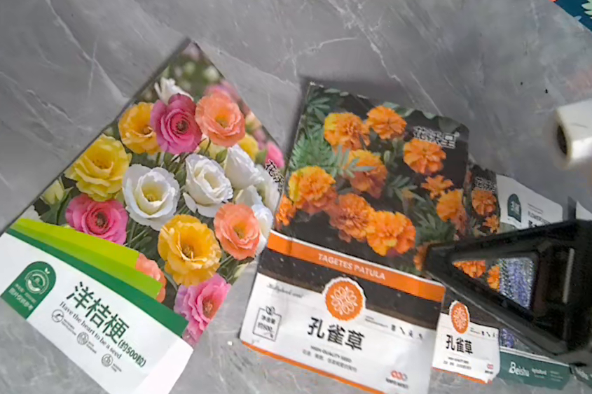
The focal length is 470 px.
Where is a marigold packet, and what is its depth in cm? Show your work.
Location: (342, 311)
Opposite edges: (330, 376), (402, 107)
Apparent size = sqrt((402 - 330)^2 + (376 - 107)^2) = 278 px
Physical size: about 18.7 cm
Distance from the camera = focal length * physical size / apparent size = 470 * 18.7 / 278 = 31.6 cm
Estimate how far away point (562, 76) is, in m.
0.539
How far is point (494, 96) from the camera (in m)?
0.462
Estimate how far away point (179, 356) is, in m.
0.264
